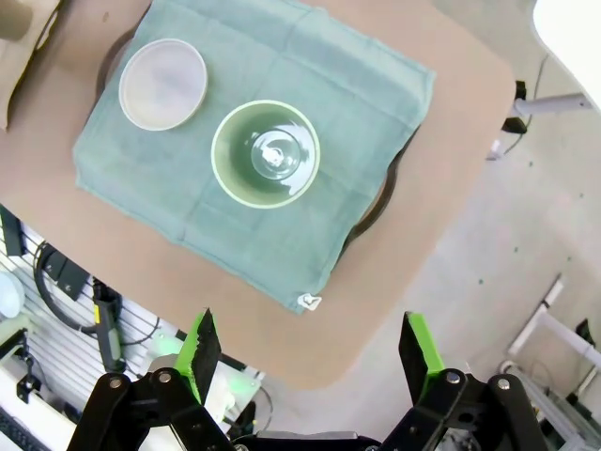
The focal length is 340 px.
what depth is the point at (19, 262) at
Roughly is fine. Reply in plain English.
Answer: The z-distance from the camera to the point at (19, 262) is 589 mm.
How far is the point at (19, 262) located from the point at (117, 126)? Roughly is fine. Reply in plain English.
Answer: The point at (19, 262) and the point at (117, 126) sit about 500 mm from each other.
Relative to the point at (117, 126), how far back does the point at (308, 366) sit? Roughly is fine. Reply in plain English.
Answer: From the viewpoint, the point at (308, 366) is farther than the point at (117, 126) by approximately 96 mm.
distance from camera to the point at (441, 84)? Roughly is fine. Reply in plain English.
Answer: The point at (441, 84) is at a depth of 410 mm.
